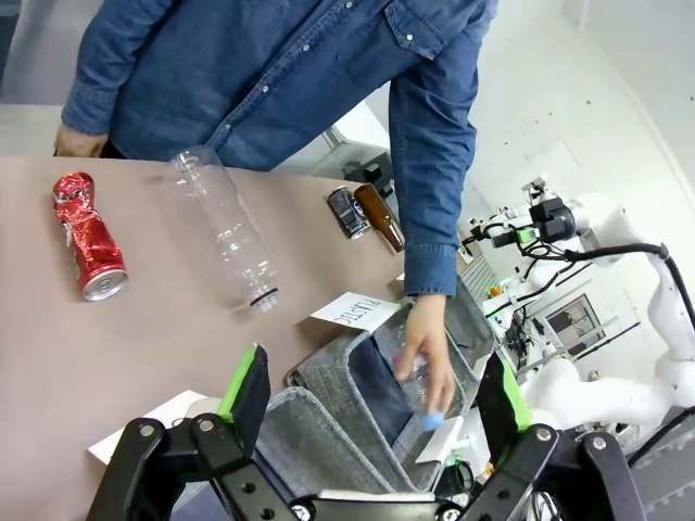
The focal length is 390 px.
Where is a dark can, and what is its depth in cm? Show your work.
Position in the image: (343, 203)
Edges: (335, 189), (361, 234)
Size in pixels = √((361 − 335)² + (234 − 189)²) = 52 px
Real size ≈ 11.4 cm
Distance = focal length × real size / size in pixels = 390 × 11.4 / 52 = 85.5 cm
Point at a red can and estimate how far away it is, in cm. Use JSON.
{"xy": [102, 276], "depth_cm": 32.2}
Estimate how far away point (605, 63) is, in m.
2.555
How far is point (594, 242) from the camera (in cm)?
74.7
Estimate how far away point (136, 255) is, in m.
0.414
